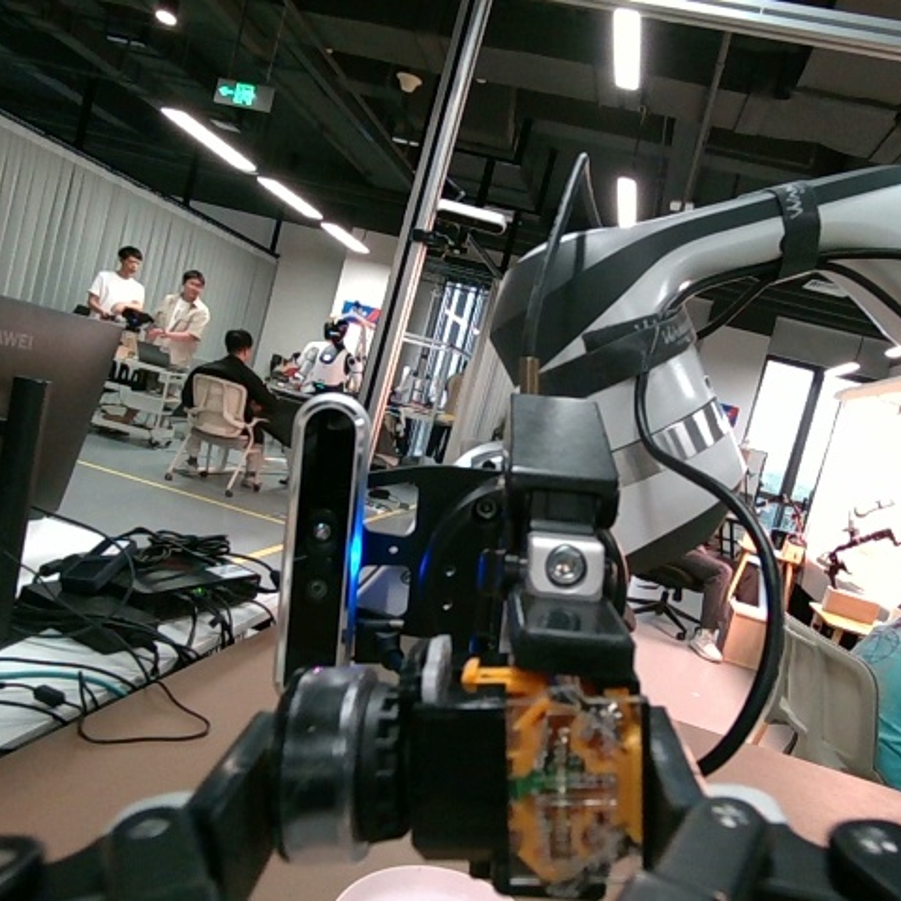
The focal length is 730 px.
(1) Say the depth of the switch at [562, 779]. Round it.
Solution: 5 inches
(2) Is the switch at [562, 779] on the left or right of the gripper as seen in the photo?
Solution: right
